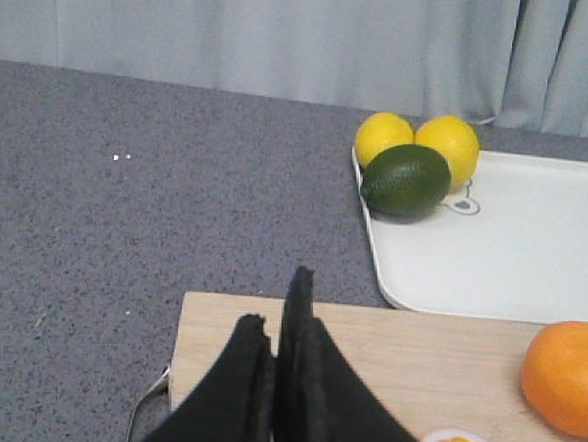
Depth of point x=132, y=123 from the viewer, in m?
approx. 0.656 m
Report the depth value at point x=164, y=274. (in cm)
approx. 48.2 cm
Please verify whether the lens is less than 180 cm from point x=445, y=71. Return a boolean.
true
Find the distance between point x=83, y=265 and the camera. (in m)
approx. 0.476 m
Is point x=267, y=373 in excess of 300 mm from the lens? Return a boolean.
false
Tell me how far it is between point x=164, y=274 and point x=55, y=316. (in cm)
approx. 8.3 cm
